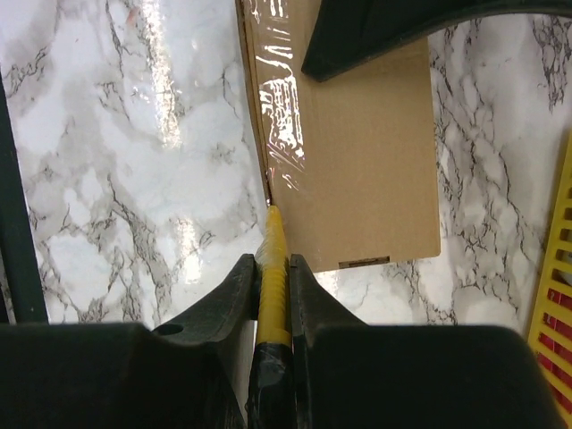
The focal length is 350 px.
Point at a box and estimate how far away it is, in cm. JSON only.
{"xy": [346, 142], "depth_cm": 19.5}
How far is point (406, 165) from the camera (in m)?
0.198
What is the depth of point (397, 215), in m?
0.202
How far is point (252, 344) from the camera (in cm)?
11.0
